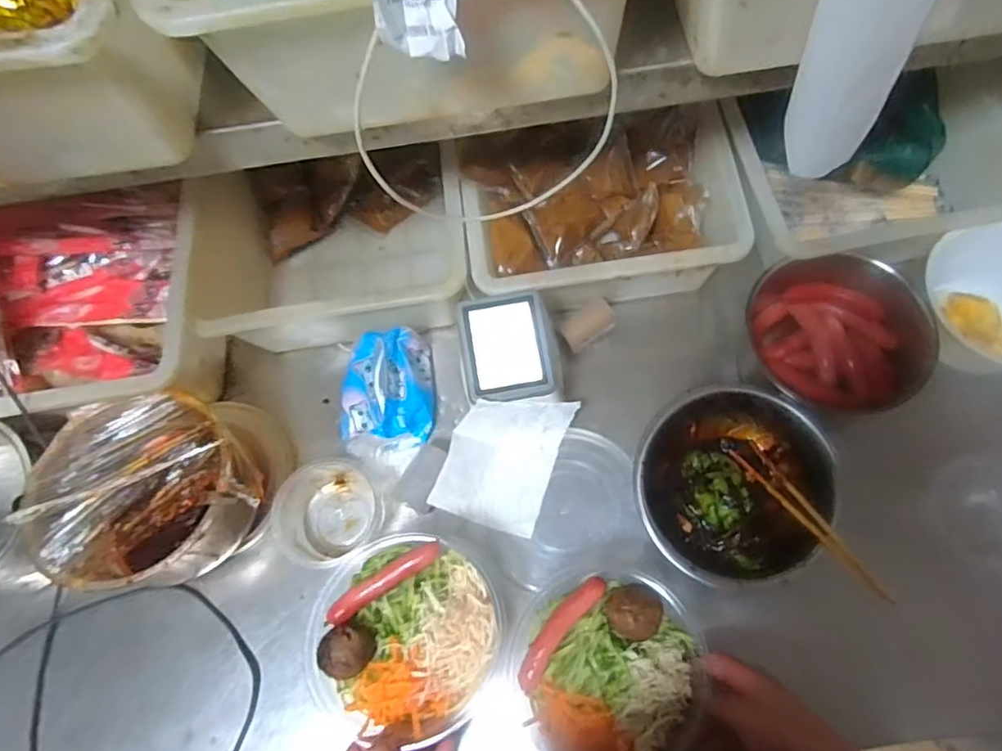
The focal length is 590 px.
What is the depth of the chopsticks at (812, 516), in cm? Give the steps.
Edge pixels: (743, 438), (883, 599)
Real size ~ 19.3 cm
Size in the image = sqrt((883 - 743)**2 + (599 - 438)**2) = 213 px
Depth = focal length * real size / size in the image = 590 * 19.3 / 213 = 53.5 cm
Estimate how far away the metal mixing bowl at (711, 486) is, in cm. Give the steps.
Edge pixels: (634, 482), (836, 482)
Real size ~ 19.3 cm
Size in the image = 836 - 634 = 202 px
Depth = focal length * real size / size in the image = 590 * 19.3 / 202 = 56.4 cm
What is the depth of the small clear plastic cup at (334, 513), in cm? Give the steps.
Edge pixels: (278, 542), (370, 479)
Real size ~ 11.3 cm
Size in the image = sqrt((370 - 278)**2 + (542 - 479)**2) = 112 px
Depth = focal length * real size / size in the image = 590 * 11.3 / 112 = 59.5 cm
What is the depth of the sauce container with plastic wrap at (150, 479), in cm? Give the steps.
Edge pixels: (27, 477), (287, 475)
Real size ~ 25.3 cm
Size in the image = sqrt((287 - 27)**2 + (477 - 475)**2) = 260 px
Depth = focal length * real size / size in the image = 590 * 25.3 / 260 = 57.4 cm
